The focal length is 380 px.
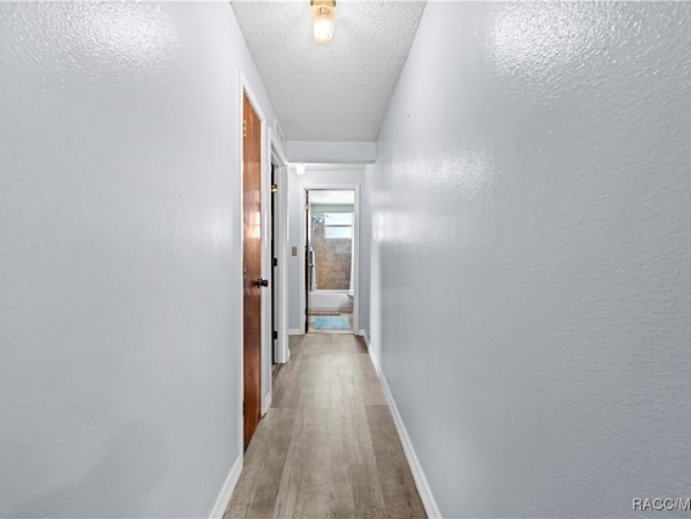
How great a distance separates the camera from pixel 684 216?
1.69ft

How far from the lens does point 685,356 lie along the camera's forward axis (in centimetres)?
52

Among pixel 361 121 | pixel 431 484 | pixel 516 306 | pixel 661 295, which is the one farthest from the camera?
pixel 361 121

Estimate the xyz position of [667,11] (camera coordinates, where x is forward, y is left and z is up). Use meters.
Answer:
(0.54, -0.44, 0.34)

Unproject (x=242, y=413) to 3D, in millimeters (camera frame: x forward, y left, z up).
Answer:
(2167, 597, -891)

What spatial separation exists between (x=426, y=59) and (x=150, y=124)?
1384 mm

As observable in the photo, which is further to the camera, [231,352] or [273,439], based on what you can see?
[273,439]

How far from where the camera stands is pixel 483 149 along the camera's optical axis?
45.1 inches

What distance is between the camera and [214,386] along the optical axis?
5.42ft

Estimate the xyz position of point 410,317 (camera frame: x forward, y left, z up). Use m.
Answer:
(2.25, -0.38, -0.34)

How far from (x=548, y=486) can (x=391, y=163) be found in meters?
2.53

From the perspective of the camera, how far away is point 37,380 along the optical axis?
0.64 meters

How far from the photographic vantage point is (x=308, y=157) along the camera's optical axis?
412 centimetres

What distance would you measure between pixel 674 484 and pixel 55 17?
1.24 m

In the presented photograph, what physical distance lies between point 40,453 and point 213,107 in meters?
1.39

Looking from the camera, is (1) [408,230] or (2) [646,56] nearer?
(2) [646,56]

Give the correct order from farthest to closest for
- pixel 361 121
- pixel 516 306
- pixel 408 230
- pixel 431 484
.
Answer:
pixel 361 121 → pixel 408 230 → pixel 431 484 → pixel 516 306

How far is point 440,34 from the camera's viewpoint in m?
1.61

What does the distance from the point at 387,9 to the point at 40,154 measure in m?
1.77

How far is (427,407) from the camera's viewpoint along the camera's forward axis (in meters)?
1.84

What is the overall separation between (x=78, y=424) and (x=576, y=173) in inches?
42.7

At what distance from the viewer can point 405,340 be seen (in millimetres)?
2403

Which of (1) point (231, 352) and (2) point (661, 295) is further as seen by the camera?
(1) point (231, 352)
